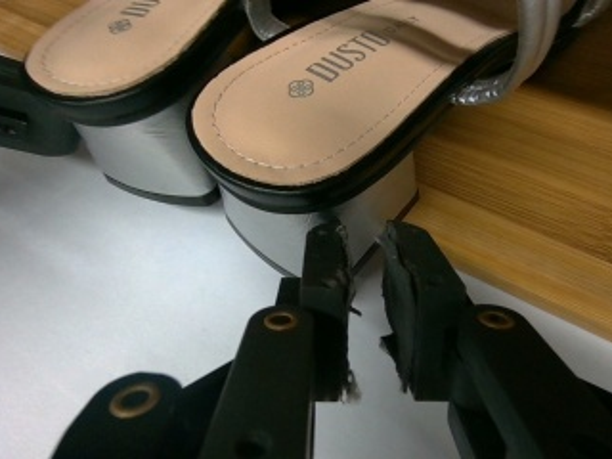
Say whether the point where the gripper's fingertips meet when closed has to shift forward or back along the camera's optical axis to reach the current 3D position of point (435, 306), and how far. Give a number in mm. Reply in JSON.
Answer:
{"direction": "back", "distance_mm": 39}

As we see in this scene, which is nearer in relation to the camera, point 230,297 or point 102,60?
point 102,60

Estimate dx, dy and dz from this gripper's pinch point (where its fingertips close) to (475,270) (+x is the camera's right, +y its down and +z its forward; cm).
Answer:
(4.1, 0.7, 2.1)

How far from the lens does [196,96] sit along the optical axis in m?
0.09

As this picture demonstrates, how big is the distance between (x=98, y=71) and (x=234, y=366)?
0.10 metres

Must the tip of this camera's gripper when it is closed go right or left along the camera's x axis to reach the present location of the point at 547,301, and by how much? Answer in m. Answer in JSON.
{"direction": "right", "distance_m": 0.060}

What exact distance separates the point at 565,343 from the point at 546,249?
0.03 metres

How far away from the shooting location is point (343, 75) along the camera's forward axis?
3.47 inches

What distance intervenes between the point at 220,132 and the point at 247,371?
46 mm

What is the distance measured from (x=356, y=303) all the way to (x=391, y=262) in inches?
1.79

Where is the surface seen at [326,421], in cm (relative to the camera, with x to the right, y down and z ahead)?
(0.6, 5.9, 12.7)

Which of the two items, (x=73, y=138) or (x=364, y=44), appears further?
(x=73, y=138)

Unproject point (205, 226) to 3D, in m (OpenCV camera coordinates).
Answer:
(-0.039, -0.001, 0.165)

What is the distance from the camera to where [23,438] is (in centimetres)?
14.2

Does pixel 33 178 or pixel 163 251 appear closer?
pixel 163 251

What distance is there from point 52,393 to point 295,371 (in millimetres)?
128

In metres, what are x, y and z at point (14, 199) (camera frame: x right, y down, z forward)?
(-0.128, -0.013, 0.189)

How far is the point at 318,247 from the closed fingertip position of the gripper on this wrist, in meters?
0.03

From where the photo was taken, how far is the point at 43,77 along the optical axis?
120 mm

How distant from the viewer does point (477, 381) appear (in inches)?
2.41

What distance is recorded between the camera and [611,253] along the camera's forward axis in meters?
0.13

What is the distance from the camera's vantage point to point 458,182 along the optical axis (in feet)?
0.49

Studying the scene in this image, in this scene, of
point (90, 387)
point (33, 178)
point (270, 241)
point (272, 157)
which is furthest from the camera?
point (33, 178)

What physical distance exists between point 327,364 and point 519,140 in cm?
12.3

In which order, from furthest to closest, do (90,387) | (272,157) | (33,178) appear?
1. (33,178)
2. (90,387)
3. (272,157)

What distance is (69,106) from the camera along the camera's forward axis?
0.12 meters

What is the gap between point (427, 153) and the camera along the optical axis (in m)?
0.16
